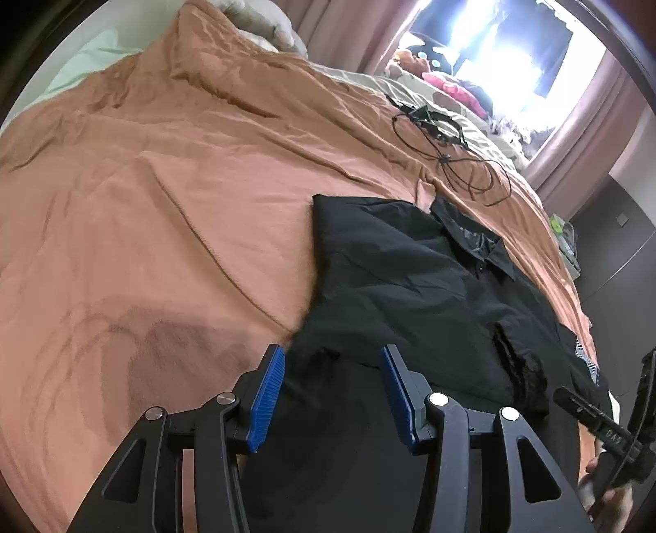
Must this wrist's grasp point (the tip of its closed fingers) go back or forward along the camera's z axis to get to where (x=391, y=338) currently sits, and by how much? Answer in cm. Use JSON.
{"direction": "forward", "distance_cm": 5.5}

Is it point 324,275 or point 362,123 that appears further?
point 362,123

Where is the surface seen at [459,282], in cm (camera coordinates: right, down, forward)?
(14.3, -0.1, 25.4)

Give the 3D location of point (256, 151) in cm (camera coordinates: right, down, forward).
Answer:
(-10.5, -19.0, 32.1)

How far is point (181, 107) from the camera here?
336 millimetres

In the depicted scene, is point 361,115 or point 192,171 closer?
point 192,171

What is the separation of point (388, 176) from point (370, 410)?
0.39m

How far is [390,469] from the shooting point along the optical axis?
13.5cm

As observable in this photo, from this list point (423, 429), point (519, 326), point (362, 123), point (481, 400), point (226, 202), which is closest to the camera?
point (423, 429)

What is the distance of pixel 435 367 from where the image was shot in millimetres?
188

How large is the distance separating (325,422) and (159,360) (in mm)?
115

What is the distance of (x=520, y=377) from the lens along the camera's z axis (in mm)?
210

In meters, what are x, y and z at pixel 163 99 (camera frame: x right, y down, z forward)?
(-0.340, -0.377, 0.331)

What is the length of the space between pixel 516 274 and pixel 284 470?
0.47m

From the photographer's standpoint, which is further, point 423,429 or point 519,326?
point 519,326

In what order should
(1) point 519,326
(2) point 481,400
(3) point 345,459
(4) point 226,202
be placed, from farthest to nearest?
(1) point 519,326 > (4) point 226,202 > (2) point 481,400 > (3) point 345,459

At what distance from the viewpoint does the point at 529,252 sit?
20.42 inches

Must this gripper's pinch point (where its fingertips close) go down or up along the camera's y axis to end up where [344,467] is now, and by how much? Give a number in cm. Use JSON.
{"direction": "down", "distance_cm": 8.1}

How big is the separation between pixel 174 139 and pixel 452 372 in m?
0.44

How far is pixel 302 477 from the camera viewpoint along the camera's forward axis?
11.8 centimetres

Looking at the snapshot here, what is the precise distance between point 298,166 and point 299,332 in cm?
25.4

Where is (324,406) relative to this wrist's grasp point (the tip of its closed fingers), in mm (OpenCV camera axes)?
(-3, 44, 19)

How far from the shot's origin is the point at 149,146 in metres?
0.24

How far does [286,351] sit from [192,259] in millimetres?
108

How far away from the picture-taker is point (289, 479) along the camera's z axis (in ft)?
0.38

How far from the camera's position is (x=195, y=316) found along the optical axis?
0.16m

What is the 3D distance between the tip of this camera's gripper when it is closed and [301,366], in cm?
4.0
